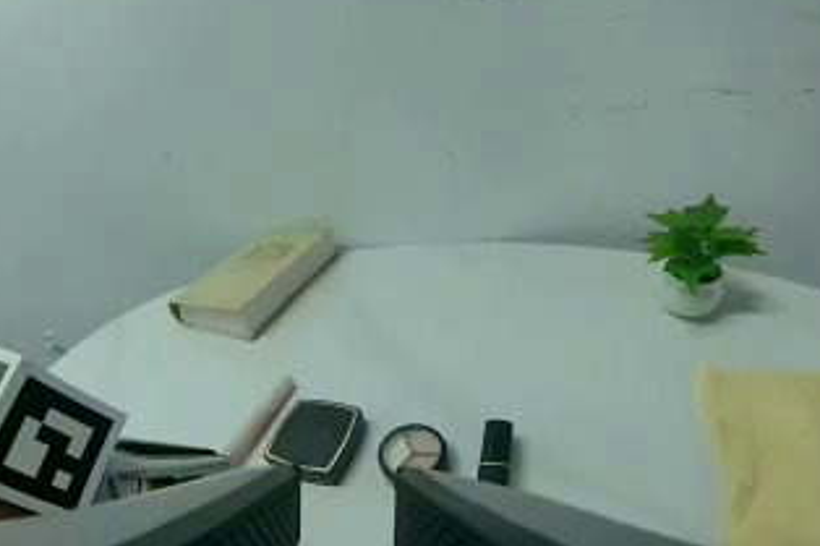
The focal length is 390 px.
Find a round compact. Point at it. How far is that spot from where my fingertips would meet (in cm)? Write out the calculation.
Where the fingertips would meet: at (332, 470), depth ≈ 10.7 cm
Round compact: at (411, 448), depth ≈ 27.0 cm
Ahead = object depth - fingertip depth = 27.0 - 10.7 = 16.3 cm
Right of the fingertips ≈ 4.6 cm
Down from the fingertips ≈ 6.4 cm
Distance = √(ahead² + right² + down²) = √(16.3² + 4.6² + 6.4²) = 18.1 cm
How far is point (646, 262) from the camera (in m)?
0.41
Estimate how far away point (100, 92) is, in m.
0.65
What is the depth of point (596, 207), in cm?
45.9
